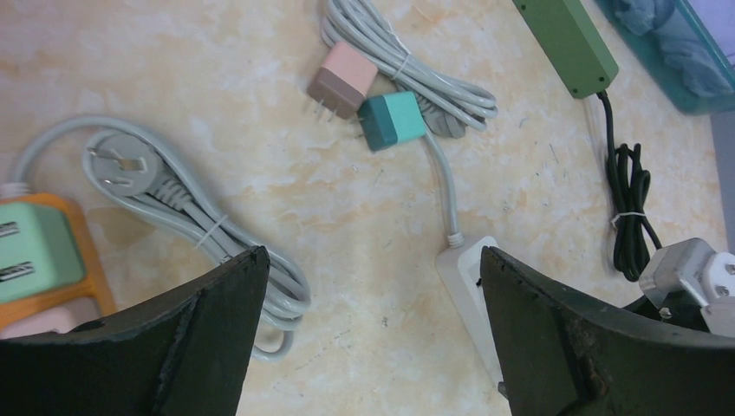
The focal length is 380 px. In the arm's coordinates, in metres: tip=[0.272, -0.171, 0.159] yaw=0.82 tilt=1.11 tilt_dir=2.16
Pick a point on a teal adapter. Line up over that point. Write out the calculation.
Teal adapter: at (42, 264)
Spot straight below the gripper: (296, 267)
Offset right in the image ≈ -0.125 m
Offset up in the image ≈ -0.004 m
Image right, in the arm's axes = (cos(yaw), sin(yaw)) = (cos(0.82), sin(0.82)) = (0.682, 0.731)
Image up, in the arm's axes = (-sin(yaw), cos(yaw)) = (-0.731, 0.682)
Move = offset right × image right + offset up × image up = -0.125 × (0.682, 0.731) + (-0.004) × (-0.731, 0.682) = (-0.082, -0.094) m
New position = tip + move = (0.272, -0.171) + (-0.082, -0.094) = (0.190, -0.265) m
Distance to move = √((-0.082)² + (-0.094)²) = 0.125 m
Lined up already (within 0.02 m)? 0.125 ≥ 0.02, so no
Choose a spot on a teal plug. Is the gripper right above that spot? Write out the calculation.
Teal plug: at (391, 120)
Spot straight below the gripper: (296, 267)
Offset right in the image ≈ 0.068 m
Offset up in the image ≈ 0.117 m
Image right, in the arm's axes = (cos(yaw), sin(yaw)) = (cos(0.82), sin(0.82)) = (0.682, 0.731)
Image up, in the arm's axes = (-sin(yaw), cos(yaw)) = (-0.731, 0.682)
Move = offset right × image right + offset up × image up = 0.068 × (0.682, 0.731) + 0.117 × (-0.731, 0.682) = (-0.039, 0.130) m
New position = tip + move = (0.272, -0.171) + (-0.039, 0.130) = (0.233, -0.041) m
Distance to move = √((-0.039)² + 0.130²) = 0.136 m
Lined up (within 0.02 m)? 0.136 ≥ 0.02, so no
